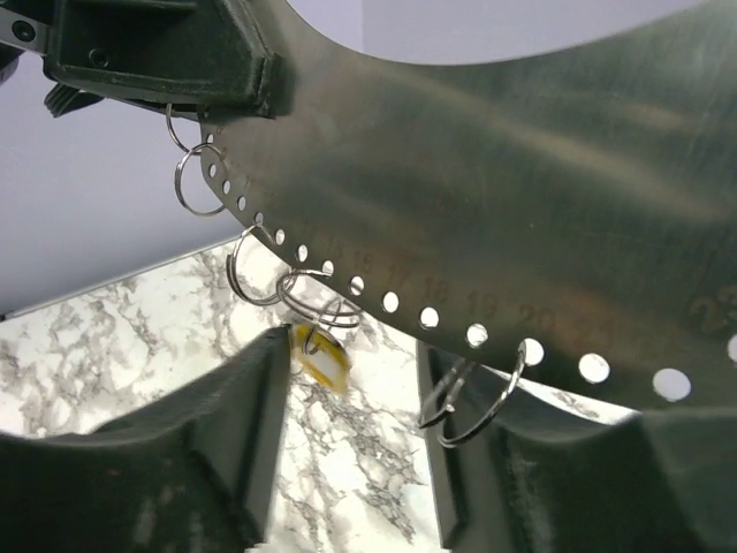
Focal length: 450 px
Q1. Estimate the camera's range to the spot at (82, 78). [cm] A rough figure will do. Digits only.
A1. 14

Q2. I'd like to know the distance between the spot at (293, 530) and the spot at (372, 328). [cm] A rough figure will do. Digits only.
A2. 27

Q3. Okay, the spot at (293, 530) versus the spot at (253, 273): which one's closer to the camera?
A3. spot at (293, 530)

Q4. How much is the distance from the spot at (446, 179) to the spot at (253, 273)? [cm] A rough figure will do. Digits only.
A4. 66

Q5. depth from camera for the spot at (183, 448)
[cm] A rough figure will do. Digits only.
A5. 6

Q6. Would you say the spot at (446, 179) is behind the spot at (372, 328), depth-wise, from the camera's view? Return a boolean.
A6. False

